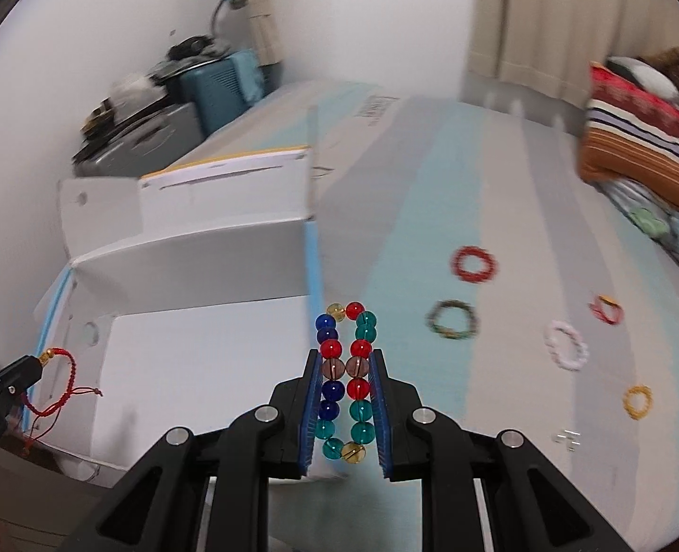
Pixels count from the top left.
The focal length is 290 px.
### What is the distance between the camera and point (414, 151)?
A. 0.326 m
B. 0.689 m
B.

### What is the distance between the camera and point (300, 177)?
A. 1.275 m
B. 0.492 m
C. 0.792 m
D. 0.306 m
B.

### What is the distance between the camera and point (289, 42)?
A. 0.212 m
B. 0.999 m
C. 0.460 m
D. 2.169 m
B.

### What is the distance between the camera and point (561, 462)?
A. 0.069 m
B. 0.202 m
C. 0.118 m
B.

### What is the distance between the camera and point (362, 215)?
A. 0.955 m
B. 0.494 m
B.

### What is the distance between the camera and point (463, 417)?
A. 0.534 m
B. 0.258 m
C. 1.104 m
B.

